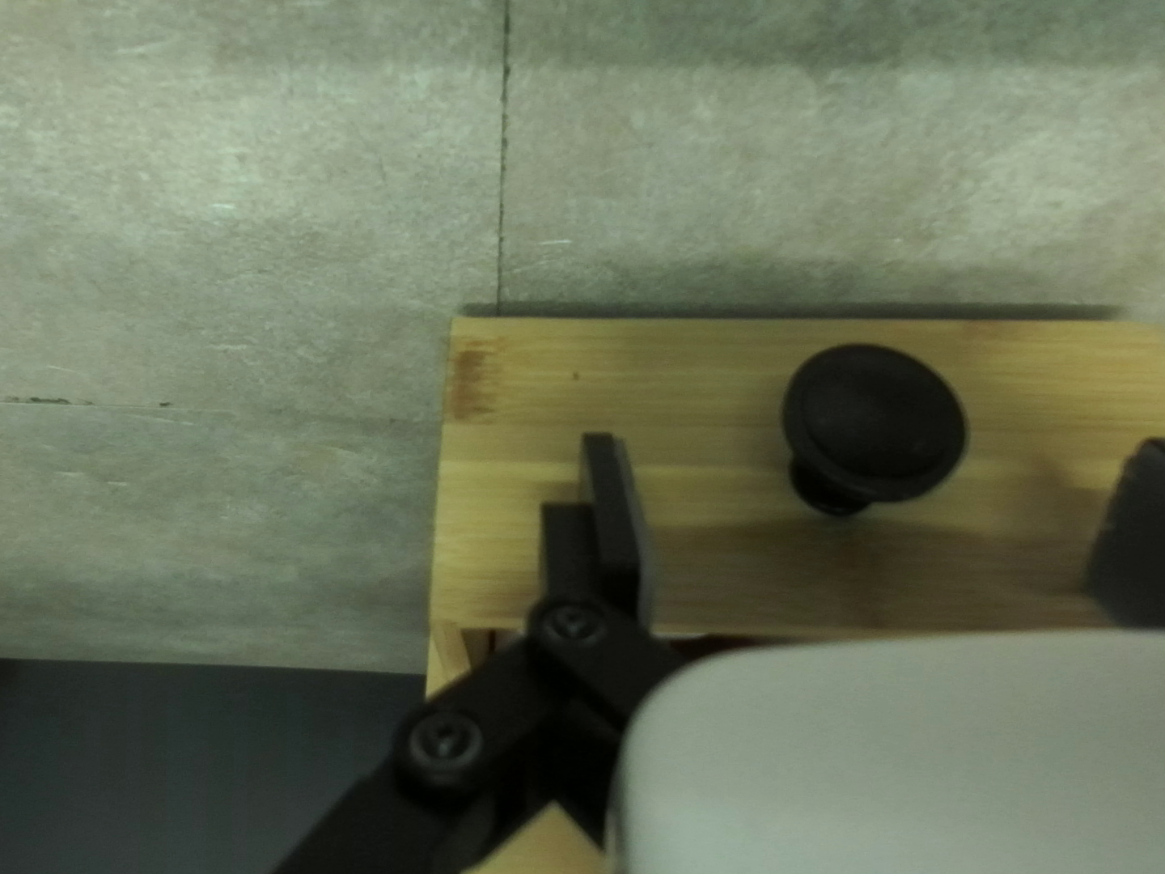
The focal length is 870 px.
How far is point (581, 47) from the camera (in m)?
0.142
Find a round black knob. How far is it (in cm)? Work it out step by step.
Position in the image: (874, 425)
Edges: (788, 444), (957, 401)
Size in the image = √((957 - 788)² + (444 - 401)²) = 174 px
Real size ≈ 3.2 cm
Depth = focal length × real size / size in the image = 870 × 3.2 / 174 = 16.0 cm
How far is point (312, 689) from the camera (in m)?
0.531
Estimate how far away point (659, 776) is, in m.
0.072
